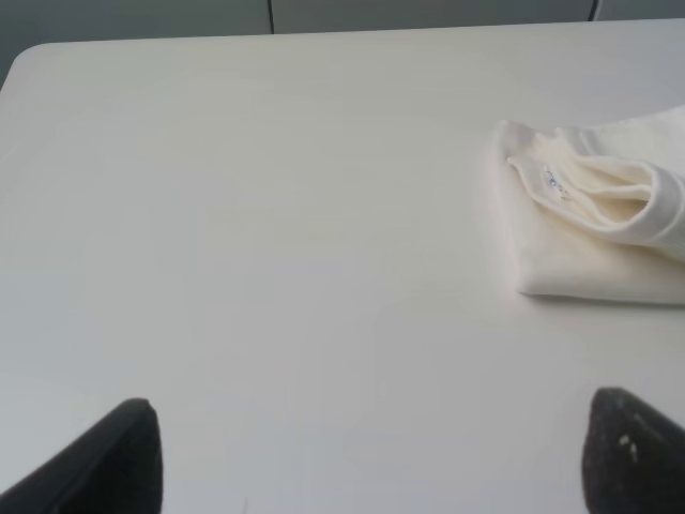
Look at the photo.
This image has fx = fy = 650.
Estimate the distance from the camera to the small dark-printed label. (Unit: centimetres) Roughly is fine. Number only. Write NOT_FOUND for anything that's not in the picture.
51

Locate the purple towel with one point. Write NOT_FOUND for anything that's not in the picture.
NOT_FOUND

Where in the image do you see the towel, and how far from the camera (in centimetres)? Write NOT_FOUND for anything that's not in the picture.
x=599, y=237, 44 cm

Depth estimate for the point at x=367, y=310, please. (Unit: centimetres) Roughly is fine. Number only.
45

